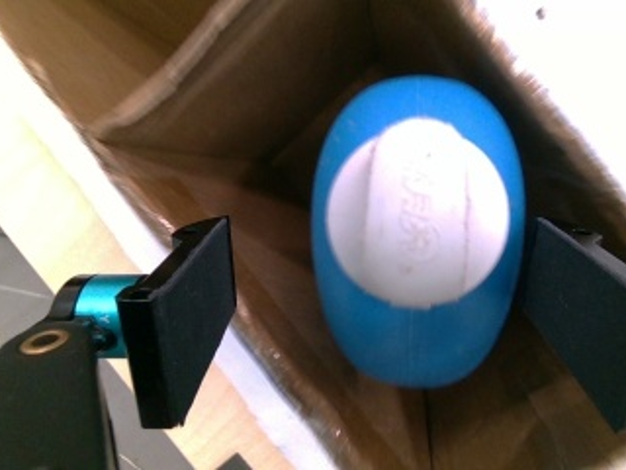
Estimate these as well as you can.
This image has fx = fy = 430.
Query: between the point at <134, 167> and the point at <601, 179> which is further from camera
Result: Farther: the point at <134, 167>
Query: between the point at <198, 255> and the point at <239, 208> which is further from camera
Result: Farther: the point at <239, 208>
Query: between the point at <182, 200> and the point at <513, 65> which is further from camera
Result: Farther: the point at <182, 200>
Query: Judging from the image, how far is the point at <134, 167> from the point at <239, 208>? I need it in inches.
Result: Looks like 2.1 inches.
